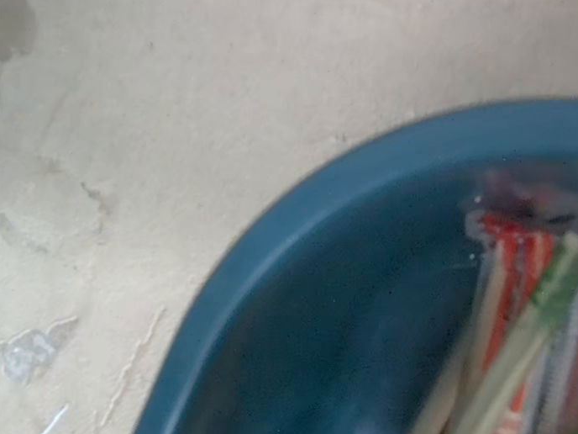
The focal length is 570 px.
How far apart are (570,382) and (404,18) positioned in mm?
83

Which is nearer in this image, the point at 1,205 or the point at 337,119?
the point at 337,119

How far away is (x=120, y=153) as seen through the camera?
15.9 cm

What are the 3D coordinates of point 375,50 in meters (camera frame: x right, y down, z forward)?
(0.021, -0.036, 0.135)

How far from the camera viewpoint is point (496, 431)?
0.10 metres

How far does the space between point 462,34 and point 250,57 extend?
0.05 metres

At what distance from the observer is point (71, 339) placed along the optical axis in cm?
16.3

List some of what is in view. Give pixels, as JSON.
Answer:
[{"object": "teal storage box", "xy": [266, 301]}]

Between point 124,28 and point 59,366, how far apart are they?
0.285ft

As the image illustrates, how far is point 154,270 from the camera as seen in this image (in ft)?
0.51

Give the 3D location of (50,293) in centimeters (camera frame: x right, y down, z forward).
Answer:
(-6.4, 2.1, 16.6)

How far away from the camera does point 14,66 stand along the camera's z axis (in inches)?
6.77

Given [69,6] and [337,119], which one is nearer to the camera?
[337,119]

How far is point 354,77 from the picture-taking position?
0.449 ft

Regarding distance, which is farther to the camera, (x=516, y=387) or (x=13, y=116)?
(x=13, y=116)

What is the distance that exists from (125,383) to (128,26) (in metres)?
0.09

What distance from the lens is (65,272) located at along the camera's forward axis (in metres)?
0.16

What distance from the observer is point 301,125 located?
0.463 ft
